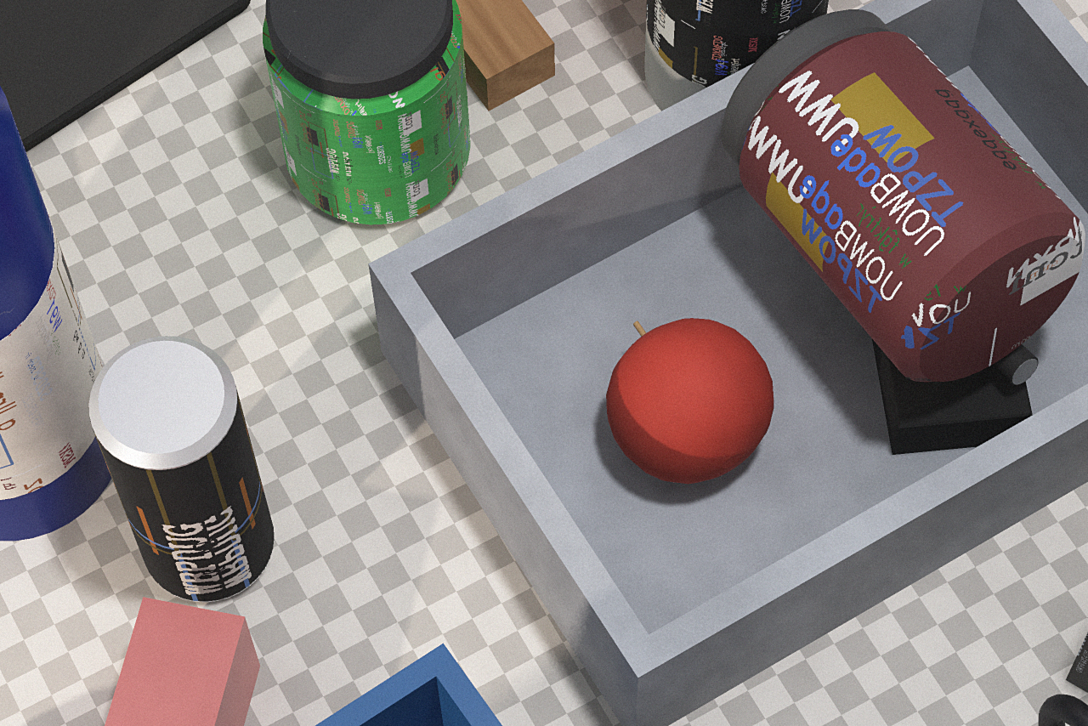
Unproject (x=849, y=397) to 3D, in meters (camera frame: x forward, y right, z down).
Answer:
(1.080, 0.125, 0.014)

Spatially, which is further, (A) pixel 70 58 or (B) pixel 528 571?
(A) pixel 70 58

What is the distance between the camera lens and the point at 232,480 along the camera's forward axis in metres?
0.966

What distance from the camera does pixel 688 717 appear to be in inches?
40.24

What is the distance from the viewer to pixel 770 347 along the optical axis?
3.581 ft

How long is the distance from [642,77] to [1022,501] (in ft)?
0.853

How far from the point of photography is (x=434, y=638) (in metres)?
1.038

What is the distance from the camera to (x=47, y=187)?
1.135 m

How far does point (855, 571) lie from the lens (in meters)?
0.991

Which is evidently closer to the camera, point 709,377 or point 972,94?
point 709,377

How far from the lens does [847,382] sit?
3.555 feet

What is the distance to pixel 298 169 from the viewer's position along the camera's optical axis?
1.105 meters

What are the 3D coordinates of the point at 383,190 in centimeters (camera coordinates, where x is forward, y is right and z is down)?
(109.3, -6.6, -7.2)

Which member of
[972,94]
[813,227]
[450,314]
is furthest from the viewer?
[972,94]

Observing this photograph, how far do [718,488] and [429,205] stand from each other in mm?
176

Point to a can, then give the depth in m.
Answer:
[184,467], 0.932 m

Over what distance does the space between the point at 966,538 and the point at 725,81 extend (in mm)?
207

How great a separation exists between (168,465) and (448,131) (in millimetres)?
223
